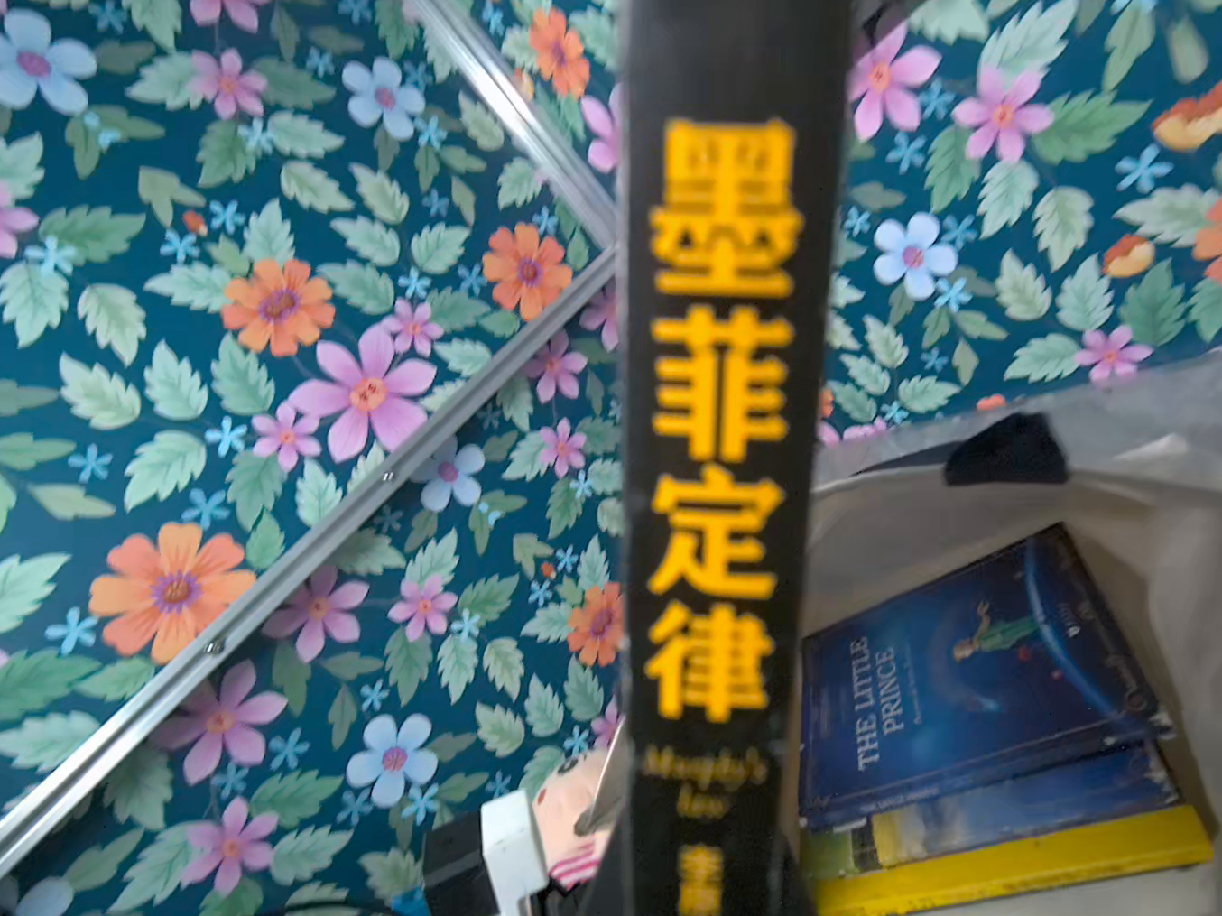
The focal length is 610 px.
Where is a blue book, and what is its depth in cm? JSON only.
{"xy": [978, 683], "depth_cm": 35.8}
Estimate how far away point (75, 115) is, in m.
0.571
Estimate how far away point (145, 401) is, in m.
0.587
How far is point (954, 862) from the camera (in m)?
0.310
